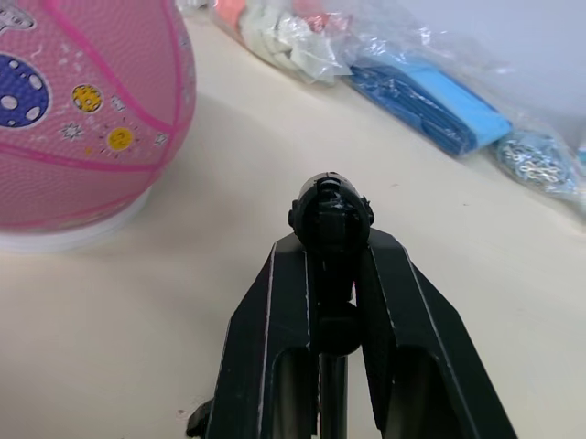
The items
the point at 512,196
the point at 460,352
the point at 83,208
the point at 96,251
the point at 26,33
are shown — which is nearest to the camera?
the point at 460,352

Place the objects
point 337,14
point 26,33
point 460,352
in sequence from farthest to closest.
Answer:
1. point 337,14
2. point 26,33
3. point 460,352

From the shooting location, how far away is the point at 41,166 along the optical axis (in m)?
0.142

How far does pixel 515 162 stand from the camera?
42.2 cm

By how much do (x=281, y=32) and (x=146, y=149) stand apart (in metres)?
0.316

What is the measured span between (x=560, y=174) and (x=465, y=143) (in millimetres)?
118

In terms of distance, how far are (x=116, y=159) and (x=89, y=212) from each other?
1.46 inches

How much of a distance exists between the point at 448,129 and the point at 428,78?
7.8 centimetres

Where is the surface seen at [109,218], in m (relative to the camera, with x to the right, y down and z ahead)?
(-0.111, 0.001, 0.218)

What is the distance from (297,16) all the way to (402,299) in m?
0.478

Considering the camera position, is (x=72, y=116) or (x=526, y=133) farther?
(x=526, y=133)

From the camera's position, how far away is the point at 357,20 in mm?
515

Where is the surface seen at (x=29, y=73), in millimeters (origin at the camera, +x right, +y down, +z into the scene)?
(-93, -50, 127)

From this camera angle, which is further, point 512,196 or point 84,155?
point 512,196

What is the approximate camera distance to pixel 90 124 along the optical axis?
14.5 centimetres

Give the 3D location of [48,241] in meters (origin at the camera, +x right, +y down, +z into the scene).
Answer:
(-0.138, 0.015, 0.202)

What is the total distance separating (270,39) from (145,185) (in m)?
0.307

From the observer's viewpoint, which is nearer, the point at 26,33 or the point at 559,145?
the point at 26,33

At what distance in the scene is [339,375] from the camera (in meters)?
0.087

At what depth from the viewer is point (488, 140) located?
0.414 metres

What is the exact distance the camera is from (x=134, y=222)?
237mm

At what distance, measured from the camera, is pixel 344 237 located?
0.268ft

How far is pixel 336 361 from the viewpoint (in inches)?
3.39
